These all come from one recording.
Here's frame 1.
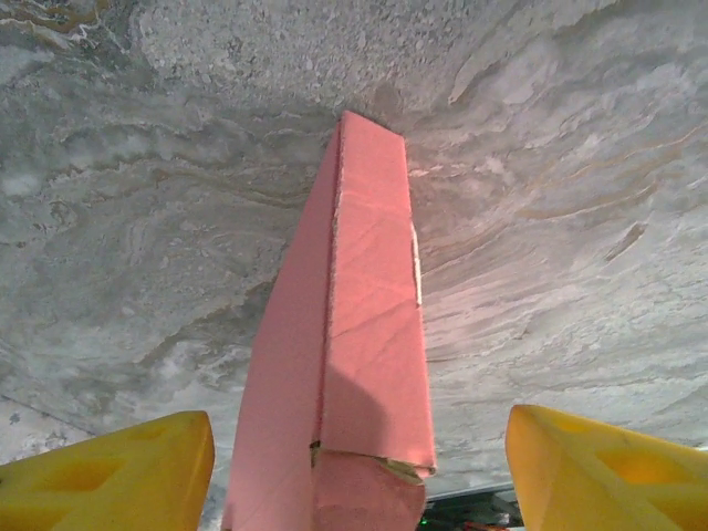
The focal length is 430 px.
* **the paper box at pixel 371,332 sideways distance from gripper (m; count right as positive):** 0.003
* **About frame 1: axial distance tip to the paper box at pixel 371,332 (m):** 0.023
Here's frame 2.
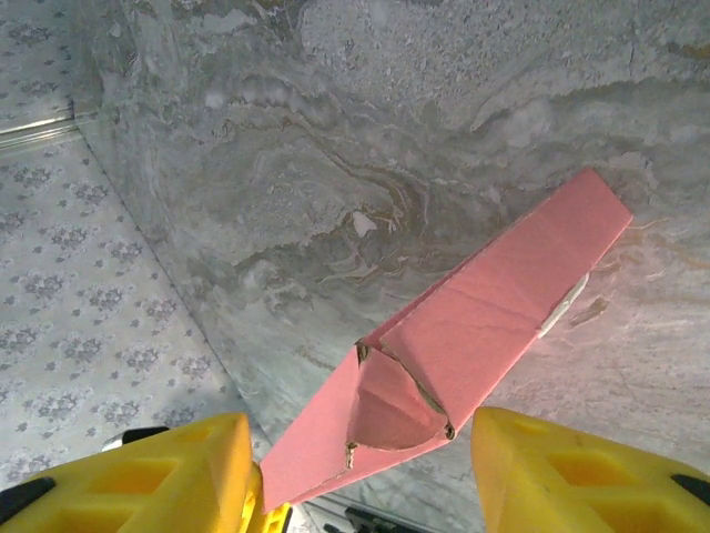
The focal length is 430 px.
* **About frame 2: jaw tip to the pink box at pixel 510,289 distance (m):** 0.062
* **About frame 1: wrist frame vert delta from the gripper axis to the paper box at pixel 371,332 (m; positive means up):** 0.010
